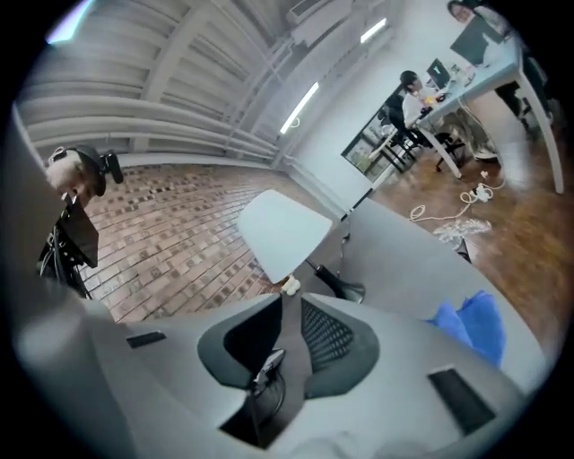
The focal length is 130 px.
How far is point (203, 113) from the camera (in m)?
1.38
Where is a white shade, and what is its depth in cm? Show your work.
Location: (282, 231)
Endpoints: (251, 202), (307, 257)
Size in the image = sqrt((307 - 251)^2 + (257 - 202)^2) = 78 px
Real size: about 16.9 cm
Distance = focal length * real size / size in the image = 130 * 16.9 / 78 = 28.2 cm
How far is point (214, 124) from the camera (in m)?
1.33
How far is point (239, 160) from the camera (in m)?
2.32
